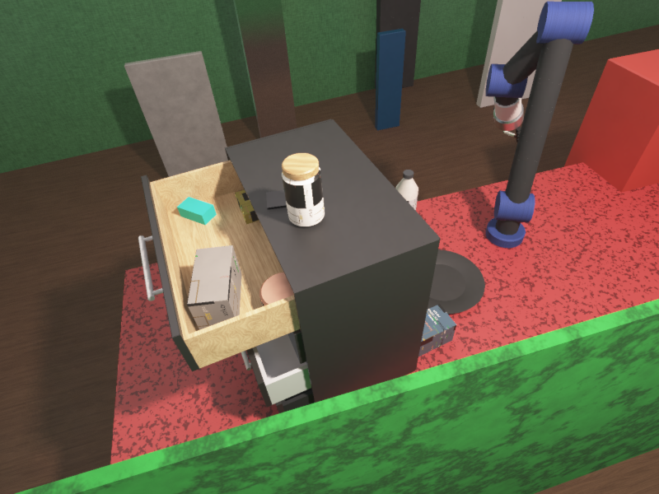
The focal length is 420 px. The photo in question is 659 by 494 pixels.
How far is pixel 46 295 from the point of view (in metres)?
2.095

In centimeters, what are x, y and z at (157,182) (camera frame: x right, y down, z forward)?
(-36.0, -13.6, 88.5)

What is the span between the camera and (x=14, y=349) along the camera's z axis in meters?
1.883

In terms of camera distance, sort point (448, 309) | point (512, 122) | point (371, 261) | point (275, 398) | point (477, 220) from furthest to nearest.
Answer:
point (477, 220) → point (512, 122) → point (448, 309) → point (275, 398) → point (371, 261)

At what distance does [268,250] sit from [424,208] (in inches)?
28.55

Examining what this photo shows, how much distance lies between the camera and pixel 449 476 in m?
0.888

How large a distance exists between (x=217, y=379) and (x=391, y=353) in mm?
428

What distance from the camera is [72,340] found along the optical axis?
74.76 inches

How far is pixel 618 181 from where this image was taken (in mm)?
1401

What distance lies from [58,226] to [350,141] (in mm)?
2253

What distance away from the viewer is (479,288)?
1.142 metres

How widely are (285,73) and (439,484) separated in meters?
2.376

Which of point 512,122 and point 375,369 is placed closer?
point 375,369

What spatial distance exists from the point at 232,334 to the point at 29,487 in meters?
1.420

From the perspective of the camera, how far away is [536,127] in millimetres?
1043

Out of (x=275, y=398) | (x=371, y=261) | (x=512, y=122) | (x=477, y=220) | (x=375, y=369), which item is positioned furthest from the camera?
(x=477, y=220)

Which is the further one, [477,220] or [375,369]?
[477,220]

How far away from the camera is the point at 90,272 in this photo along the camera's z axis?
86.00 inches

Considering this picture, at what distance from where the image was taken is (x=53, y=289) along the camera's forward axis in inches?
83.44

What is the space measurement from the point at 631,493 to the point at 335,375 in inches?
48.01

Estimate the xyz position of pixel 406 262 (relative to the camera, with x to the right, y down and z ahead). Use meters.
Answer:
(0.126, 0.025, 0.689)

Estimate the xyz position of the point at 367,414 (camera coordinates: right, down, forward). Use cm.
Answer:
(4.9, 21.4, 53.8)
